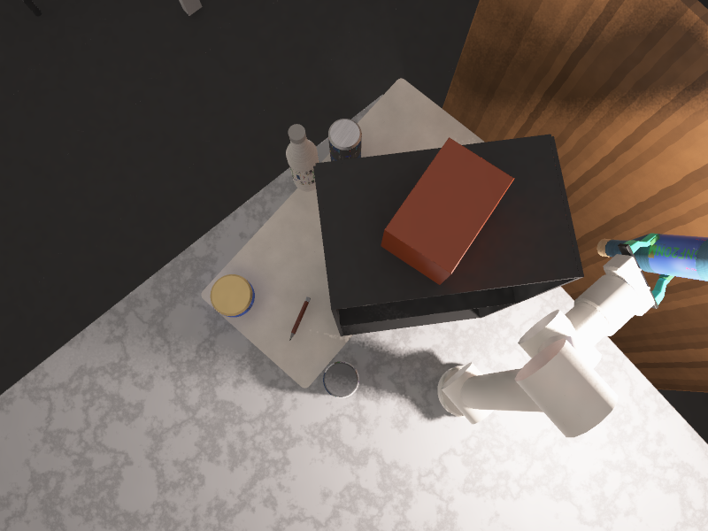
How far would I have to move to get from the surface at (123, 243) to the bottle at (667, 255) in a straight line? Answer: Roughly 1775 mm
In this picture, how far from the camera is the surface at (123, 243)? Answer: Roughly 1985 mm
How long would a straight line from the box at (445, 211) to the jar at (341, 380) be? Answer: Roughly 516 mm
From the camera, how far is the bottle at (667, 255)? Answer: Roughly 773 mm
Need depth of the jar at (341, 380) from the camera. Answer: Roughly 984 mm
